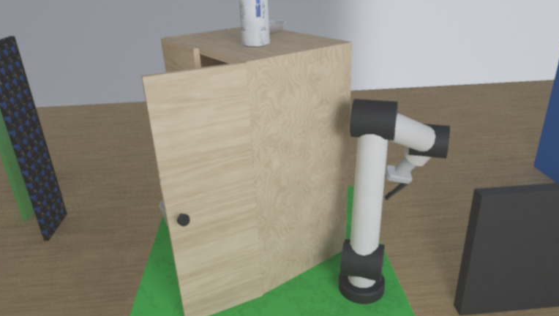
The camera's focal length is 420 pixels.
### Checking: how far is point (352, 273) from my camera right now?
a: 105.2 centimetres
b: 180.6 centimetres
a

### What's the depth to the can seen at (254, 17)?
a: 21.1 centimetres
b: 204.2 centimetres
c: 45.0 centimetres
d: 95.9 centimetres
d

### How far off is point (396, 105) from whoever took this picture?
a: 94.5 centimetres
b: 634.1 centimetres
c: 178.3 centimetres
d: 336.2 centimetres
a

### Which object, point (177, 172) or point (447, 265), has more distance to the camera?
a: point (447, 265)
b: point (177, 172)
a

